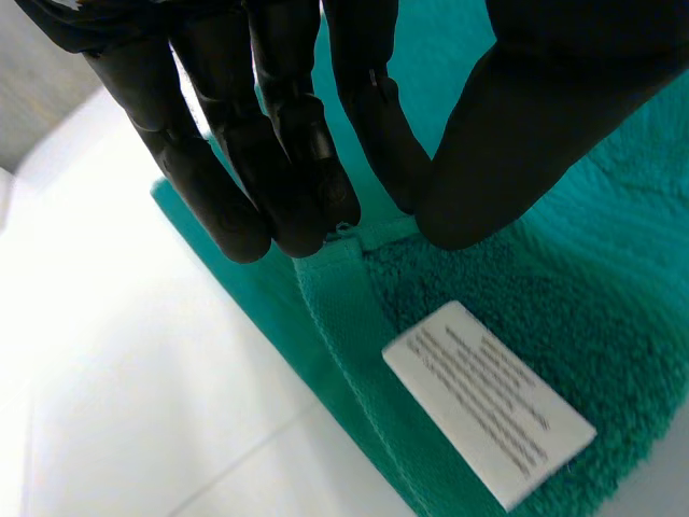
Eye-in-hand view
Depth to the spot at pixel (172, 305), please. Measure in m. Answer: 0.228 m
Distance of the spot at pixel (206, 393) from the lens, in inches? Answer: 7.3 in
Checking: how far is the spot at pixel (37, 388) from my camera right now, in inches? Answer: 9.9 in
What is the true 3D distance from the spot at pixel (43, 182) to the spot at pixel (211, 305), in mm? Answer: 366 mm
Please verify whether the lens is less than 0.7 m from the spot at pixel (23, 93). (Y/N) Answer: Y
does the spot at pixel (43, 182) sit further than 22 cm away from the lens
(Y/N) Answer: Y
